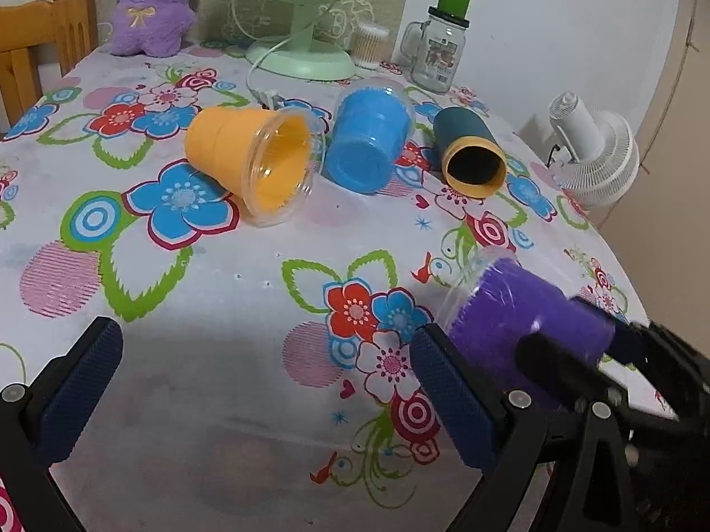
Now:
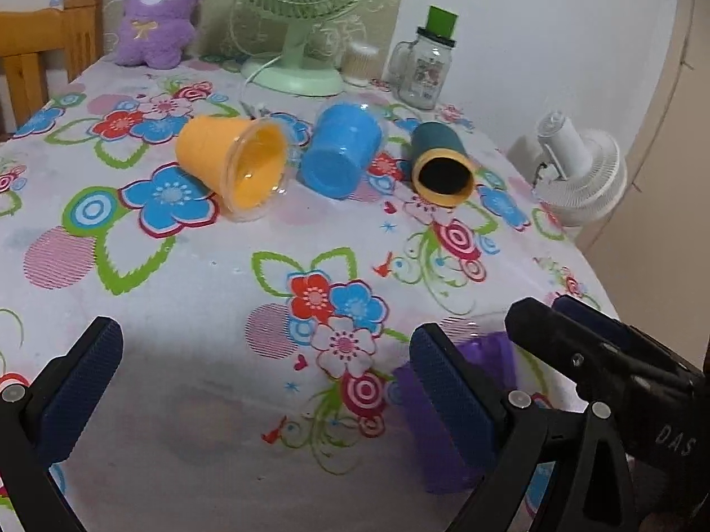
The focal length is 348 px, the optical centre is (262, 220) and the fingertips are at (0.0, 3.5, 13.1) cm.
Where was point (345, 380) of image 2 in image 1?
[395, 404]
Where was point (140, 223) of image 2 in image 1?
[149, 232]
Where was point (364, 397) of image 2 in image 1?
[415, 421]
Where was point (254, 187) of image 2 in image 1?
[276, 184]
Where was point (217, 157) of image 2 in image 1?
[236, 153]
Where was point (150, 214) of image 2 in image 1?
[161, 221]
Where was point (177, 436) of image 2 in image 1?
[212, 486]
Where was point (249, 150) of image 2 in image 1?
[272, 143]
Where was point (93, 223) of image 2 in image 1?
[96, 235]
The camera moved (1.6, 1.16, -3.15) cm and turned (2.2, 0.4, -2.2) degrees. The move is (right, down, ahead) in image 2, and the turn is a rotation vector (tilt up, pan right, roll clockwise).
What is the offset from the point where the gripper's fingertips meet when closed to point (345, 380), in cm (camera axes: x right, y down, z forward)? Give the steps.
Match in image 1: (395, 404)
Lens distortion: too large to triangulate
Depth ≈ 17.9 cm
Right of the camera ≈ 4.7 cm
Down from the camera ≈ 9.1 cm
Offset = (right, down, depth) − fingertips = (4.7, 9.1, 17.9) − (0.0, 3.5, 13.1) = (4.7, 5.6, 4.8) cm
Is that point where the fingertips would close? no
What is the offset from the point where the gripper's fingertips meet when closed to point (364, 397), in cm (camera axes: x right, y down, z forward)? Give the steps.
Match in image 1: (415, 421)
Lens distortion: too large to triangulate
Depth ≈ 17.1 cm
Right of the camera ≈ 5.7 cm
Down from the camera ≈ 9.9 cm
Offset = (right, down, depth) − fingertips = (5.7, 9.9, 17.1) − (0.0, 3.5, 13.1) = (5.7, 6.4, 4.0) cm
Is that point where the fingertips would close? no
